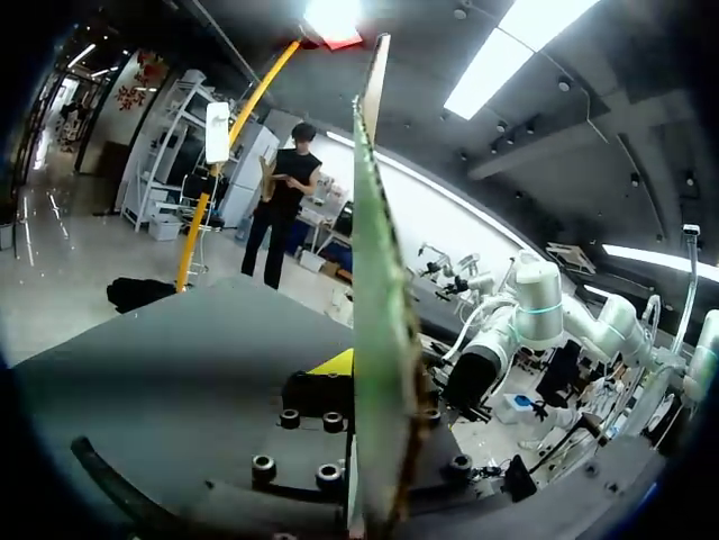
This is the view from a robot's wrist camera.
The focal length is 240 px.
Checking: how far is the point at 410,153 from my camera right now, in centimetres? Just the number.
431.5

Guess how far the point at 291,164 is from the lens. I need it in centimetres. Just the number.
180.2

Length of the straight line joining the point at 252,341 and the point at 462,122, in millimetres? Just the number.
3831

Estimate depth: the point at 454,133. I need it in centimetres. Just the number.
334.8

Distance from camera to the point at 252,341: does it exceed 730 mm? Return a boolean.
false

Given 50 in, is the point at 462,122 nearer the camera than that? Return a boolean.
false

